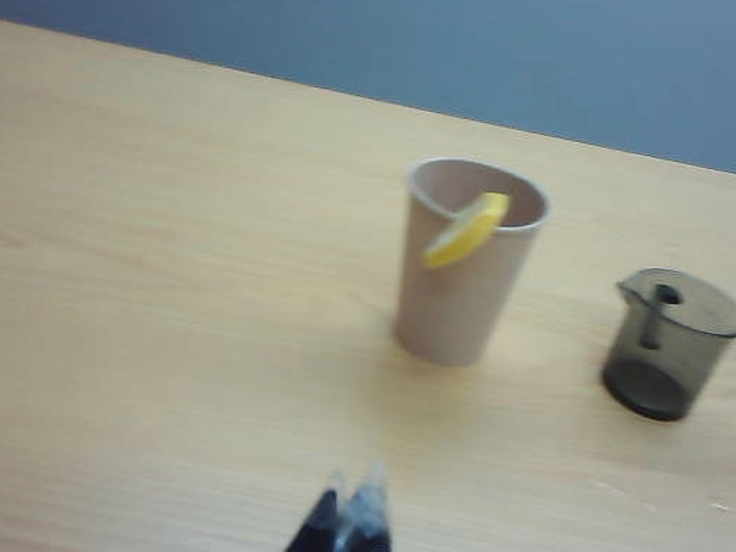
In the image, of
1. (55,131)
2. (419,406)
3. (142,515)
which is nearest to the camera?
(142,515)

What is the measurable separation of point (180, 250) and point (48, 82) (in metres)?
0.291

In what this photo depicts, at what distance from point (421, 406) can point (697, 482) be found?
0.137 metres

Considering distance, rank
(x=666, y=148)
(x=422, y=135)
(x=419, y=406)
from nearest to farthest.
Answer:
(x=419, y=406)
(x=422, y=135)
(x=666, y=148)

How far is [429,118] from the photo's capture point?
2.229 ft

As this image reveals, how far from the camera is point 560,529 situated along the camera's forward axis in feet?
0.897

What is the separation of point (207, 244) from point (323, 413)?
155 mm

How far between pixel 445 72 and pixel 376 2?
0.100 metres

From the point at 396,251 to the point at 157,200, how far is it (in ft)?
0.538

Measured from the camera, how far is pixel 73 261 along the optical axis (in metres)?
0.375

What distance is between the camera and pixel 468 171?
350 millimetres

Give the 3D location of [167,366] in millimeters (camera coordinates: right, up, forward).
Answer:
(-95, -43, 317)

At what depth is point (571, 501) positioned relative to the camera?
0.941ft

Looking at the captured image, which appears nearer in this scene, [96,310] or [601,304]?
[96,310]

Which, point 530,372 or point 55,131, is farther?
point 55,131

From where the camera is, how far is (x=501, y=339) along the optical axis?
377 mm

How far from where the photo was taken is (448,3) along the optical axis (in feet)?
2.125

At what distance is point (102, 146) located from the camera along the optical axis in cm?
49.8

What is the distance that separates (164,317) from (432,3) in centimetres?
45.7

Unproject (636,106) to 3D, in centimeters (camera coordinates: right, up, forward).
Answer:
(28.8, 18.2, 68.0)

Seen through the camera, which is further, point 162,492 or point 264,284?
point 264,284

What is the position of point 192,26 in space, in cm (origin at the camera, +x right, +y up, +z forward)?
(-18.3, 26.2, 68.9)

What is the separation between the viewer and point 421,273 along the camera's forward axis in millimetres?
318
